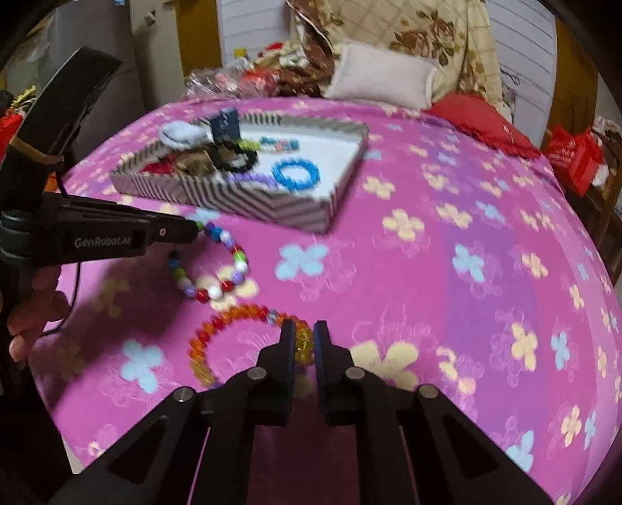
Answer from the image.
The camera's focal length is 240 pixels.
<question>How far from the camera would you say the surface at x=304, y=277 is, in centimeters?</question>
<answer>16.6 cm</answer>
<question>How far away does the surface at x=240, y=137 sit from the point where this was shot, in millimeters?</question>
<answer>332 mm</answer>
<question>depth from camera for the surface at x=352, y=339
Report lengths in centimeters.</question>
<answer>13.5 cm</answer>
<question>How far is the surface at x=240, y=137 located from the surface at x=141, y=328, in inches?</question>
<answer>12.4 in</answer>
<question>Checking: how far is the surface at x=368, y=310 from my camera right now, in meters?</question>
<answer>0.147 m</answer>
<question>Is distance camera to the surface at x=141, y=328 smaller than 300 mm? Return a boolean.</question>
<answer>true</answer>
